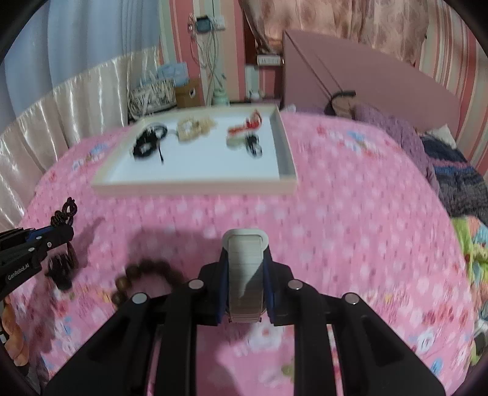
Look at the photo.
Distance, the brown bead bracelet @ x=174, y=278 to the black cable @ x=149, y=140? That's roughly 11.3 inches.
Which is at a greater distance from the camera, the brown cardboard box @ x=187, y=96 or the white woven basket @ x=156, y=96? That's the brown cardboard box.
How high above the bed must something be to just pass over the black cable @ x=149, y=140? It reaches 1.2 inches.
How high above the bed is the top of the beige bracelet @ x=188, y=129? It reaches 1.2 inches.
